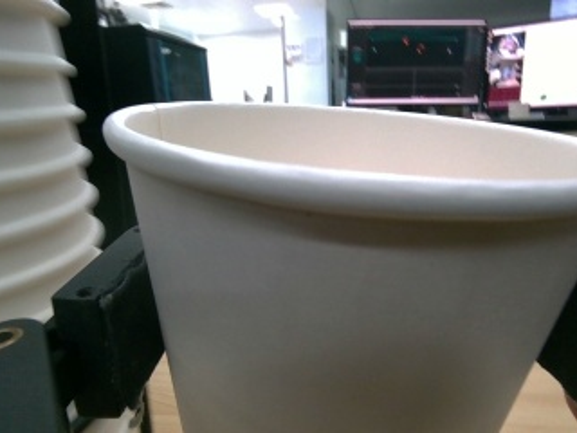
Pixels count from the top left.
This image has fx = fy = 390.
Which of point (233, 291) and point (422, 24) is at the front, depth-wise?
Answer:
Point (233, 291).
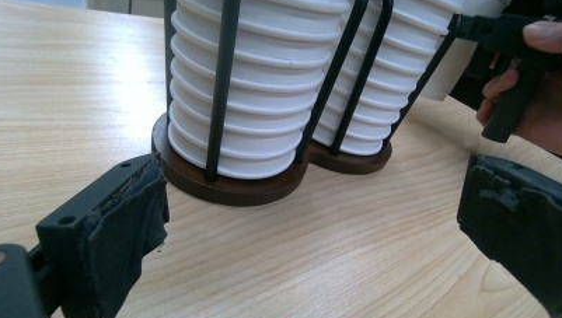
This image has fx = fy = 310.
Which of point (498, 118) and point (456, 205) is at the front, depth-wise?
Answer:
Point (456, 205).
